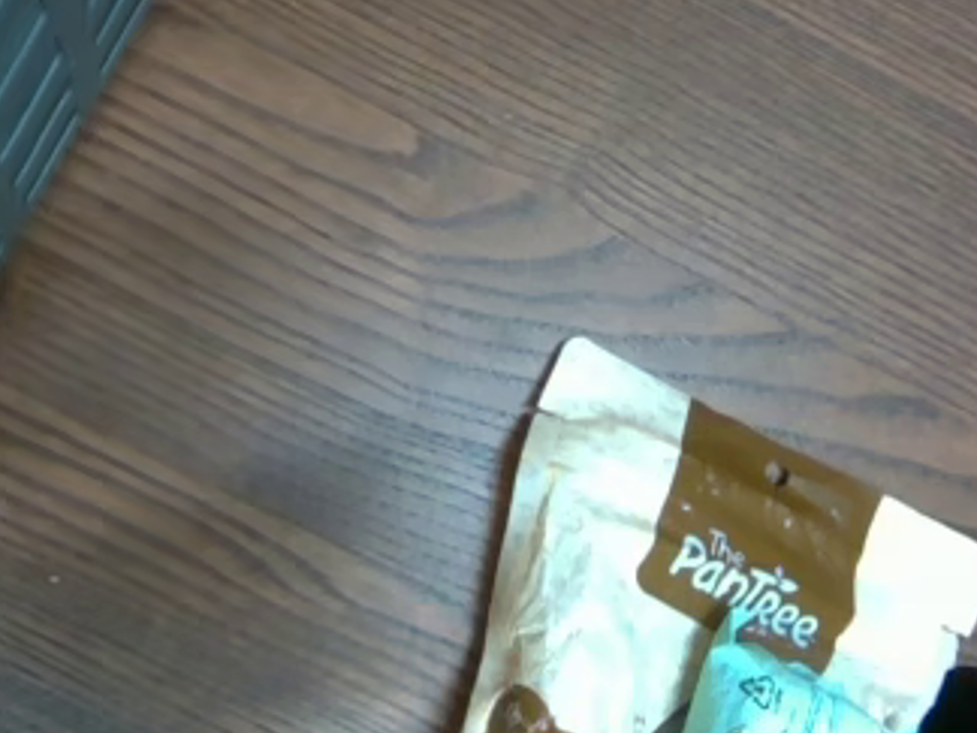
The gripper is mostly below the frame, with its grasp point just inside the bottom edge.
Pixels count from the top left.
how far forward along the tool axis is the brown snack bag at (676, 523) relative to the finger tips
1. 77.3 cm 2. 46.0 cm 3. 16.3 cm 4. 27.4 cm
3
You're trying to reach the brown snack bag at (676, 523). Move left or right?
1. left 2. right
2
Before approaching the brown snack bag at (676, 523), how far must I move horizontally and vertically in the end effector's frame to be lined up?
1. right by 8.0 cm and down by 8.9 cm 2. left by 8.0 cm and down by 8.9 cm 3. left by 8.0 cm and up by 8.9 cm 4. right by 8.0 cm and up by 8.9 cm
1
